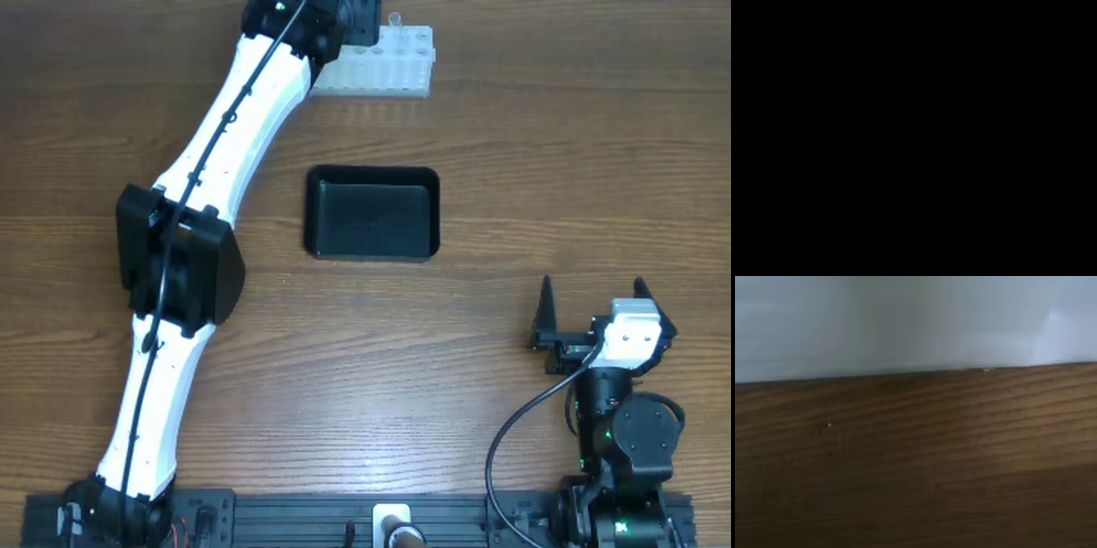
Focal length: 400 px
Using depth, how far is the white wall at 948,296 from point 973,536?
0.147 metres
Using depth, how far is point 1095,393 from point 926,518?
0.153 metres
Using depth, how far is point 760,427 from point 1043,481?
0.199 metres
